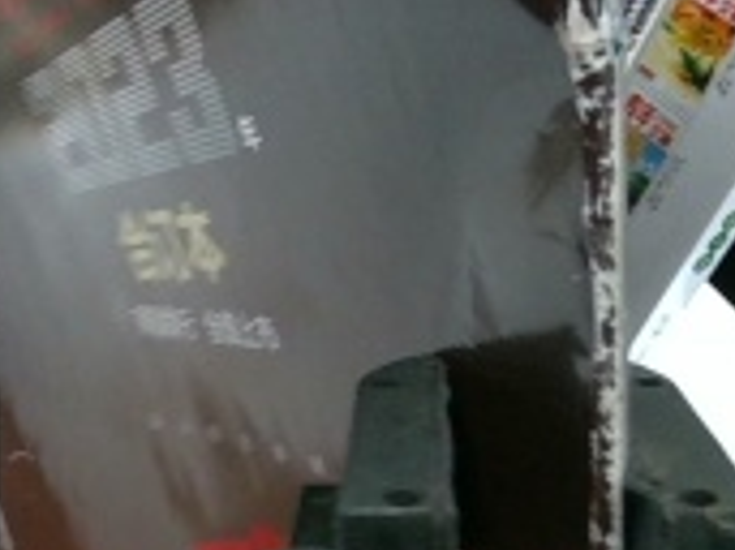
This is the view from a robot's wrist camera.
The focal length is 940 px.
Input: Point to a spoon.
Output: not in this picture
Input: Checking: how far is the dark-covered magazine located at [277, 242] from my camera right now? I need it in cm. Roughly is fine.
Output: 13 cm
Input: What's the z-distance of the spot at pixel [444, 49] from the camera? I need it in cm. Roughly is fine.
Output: 9 cm
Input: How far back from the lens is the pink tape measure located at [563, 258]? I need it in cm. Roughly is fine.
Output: no pink tape measure in this image
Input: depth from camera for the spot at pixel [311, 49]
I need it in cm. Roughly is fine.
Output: 11 cm
